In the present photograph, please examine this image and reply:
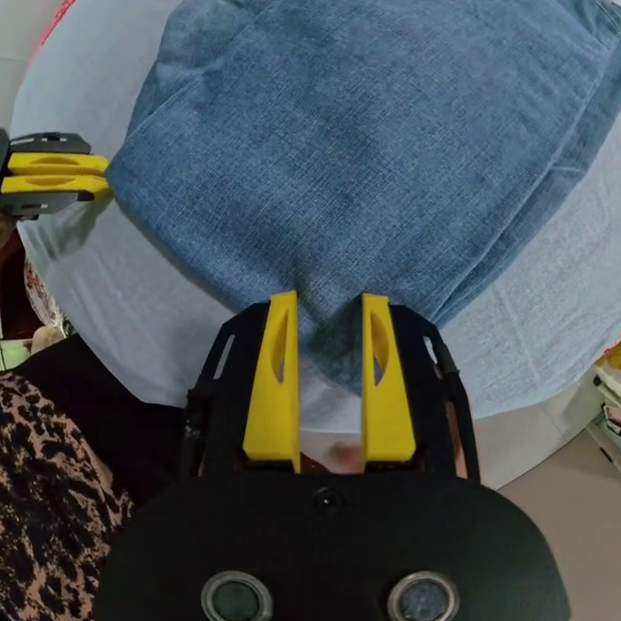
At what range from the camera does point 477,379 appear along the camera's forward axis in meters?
0.191

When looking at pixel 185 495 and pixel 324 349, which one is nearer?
pixel 185 495

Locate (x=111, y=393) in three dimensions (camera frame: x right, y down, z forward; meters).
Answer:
(-0.298, 0.121, 0.308)

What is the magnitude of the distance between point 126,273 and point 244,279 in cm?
15.5

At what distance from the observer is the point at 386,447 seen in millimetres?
59

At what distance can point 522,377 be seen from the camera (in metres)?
0.181

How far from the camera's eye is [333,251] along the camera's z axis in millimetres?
166

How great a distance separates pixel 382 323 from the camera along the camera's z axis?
3.83 inches

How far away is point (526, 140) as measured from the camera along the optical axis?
4.35 inches

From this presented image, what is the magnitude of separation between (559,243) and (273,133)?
9.32 inches

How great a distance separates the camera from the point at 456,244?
0.486 feet

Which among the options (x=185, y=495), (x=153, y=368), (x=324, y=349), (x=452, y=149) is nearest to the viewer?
(x=185, y=495)

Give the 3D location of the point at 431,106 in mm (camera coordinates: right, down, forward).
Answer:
(75, -133, 122)

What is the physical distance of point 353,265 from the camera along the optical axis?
167 mm

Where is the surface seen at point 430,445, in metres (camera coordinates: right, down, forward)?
(0.031, 0.036, 0.058)

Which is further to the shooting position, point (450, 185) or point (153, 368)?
point (153, 368)

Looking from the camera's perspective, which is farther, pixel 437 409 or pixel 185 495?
pixel 437 409

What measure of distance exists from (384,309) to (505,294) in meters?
0.136

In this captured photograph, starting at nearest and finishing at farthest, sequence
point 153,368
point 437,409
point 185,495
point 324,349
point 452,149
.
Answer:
point 185,495 → point 437,409 → point 452,149 → point 324,349 → point 153,368

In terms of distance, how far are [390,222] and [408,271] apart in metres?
0.034

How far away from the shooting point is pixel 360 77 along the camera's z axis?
0.409 ft

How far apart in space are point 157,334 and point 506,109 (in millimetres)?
359
